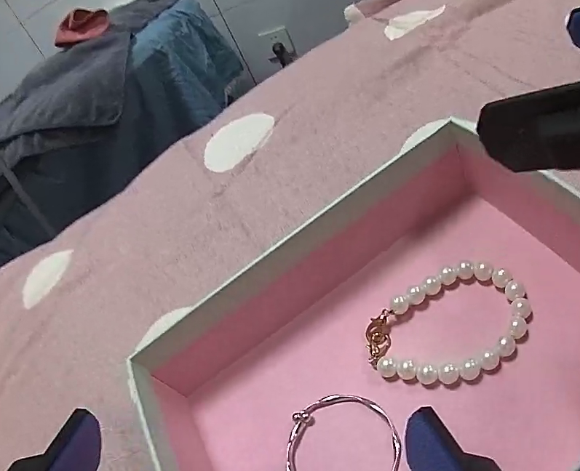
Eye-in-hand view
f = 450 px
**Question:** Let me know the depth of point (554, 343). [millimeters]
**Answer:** 166 millimetres.

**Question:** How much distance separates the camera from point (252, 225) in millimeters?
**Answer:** 294 millimetres.

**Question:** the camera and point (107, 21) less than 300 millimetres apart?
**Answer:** No.

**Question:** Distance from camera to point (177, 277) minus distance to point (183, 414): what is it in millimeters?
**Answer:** 84 millimetres.

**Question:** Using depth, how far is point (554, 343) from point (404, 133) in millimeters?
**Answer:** 171 millimetres.

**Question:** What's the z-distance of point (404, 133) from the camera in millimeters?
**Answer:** 289 millimetres.

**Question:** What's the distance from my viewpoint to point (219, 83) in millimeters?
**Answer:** 973 millimetres.

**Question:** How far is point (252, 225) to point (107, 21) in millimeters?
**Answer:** 700 millimetres.

